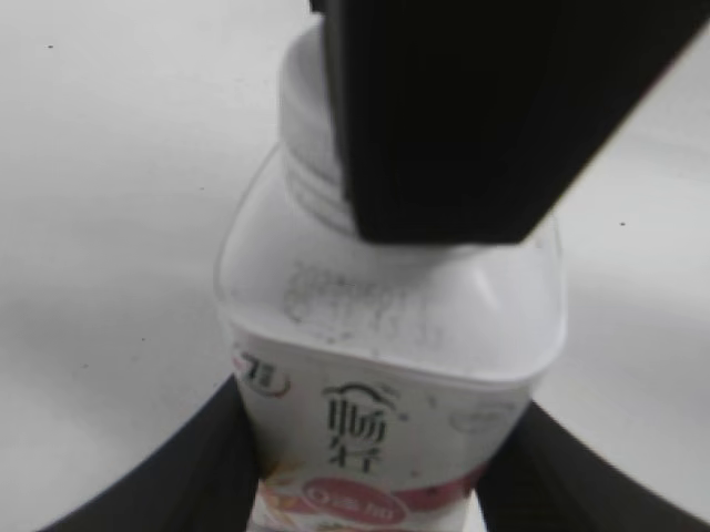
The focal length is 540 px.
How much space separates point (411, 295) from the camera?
7.5cm

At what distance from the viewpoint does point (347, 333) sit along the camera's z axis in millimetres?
71

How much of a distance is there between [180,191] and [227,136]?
0.039m

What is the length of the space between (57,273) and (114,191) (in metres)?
0.044

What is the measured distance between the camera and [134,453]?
155mm

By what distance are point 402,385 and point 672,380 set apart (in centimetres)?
13.7

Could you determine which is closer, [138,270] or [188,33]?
[138,270]

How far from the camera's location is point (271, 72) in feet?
0.943

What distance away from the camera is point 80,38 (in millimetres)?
309

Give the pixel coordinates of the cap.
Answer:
(305, 101)

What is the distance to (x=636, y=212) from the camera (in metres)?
0.220

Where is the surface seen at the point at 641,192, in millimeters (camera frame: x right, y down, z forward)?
(119, -23, 228)

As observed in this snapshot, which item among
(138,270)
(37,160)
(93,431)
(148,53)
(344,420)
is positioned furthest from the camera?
(148,53)

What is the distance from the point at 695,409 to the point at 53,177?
250 millimetres

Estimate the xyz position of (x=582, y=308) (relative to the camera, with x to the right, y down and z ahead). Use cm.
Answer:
(7.8, 2.1, 18.8)

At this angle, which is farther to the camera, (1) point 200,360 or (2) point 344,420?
(1) point 200,360

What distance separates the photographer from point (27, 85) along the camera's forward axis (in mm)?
278

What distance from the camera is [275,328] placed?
7.2 centimetres

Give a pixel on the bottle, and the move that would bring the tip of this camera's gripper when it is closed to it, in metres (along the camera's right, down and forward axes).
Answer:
(389,367), offset (0.002, -0.016, -0.050)
